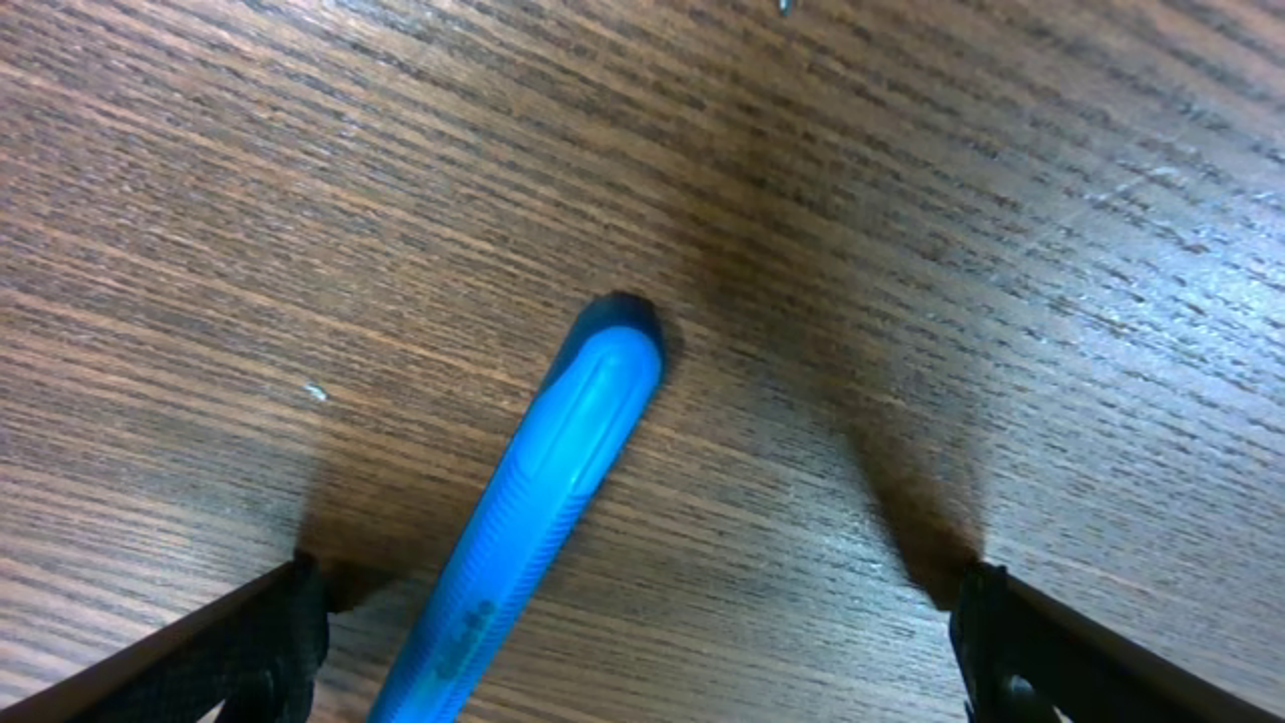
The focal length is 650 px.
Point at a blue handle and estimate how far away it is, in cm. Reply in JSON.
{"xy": [587, 408], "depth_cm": 6.7}
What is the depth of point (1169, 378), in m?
0.078
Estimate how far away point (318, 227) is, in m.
0.069
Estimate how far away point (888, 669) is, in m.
0.106
